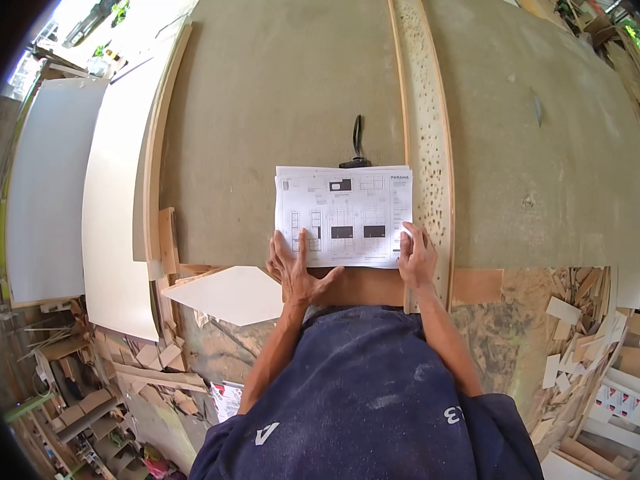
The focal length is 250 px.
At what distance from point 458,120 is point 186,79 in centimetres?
83.2

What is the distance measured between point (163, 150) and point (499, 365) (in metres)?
2.060

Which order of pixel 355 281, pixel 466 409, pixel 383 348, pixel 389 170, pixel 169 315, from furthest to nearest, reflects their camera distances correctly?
1. pixel 169 315
2. pixel 355 281
3. pixel 389 170
4. pixel 383 348
5. pixel 466 409

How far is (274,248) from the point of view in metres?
0.549

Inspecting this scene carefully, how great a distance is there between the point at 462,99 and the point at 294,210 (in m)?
0.542

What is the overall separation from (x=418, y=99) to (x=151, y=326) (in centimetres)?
188.4

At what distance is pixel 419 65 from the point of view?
0.511m

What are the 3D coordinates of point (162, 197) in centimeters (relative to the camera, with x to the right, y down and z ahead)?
(-48.1, -13.5, 63.7)

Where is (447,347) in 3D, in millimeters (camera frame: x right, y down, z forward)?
(235, 200, 384)

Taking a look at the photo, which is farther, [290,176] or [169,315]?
[169,315]

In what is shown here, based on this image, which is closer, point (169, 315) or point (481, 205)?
point (481, 205)

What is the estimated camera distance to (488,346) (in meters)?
1.196

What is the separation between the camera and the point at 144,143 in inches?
23.56

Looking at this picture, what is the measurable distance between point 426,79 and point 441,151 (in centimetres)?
22.0

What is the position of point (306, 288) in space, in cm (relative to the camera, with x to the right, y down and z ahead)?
(-3.0, 10.3, 52.6)

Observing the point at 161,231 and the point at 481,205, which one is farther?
the point at 161,231

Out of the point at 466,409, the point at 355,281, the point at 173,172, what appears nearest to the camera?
the point at 466,409

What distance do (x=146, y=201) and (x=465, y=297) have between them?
882 mm

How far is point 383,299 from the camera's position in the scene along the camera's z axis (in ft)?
1.836

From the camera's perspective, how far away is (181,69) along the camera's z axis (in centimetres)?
60.7

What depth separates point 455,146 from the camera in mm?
519

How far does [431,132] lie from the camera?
0.514 metres

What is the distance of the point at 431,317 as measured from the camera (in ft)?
1.438
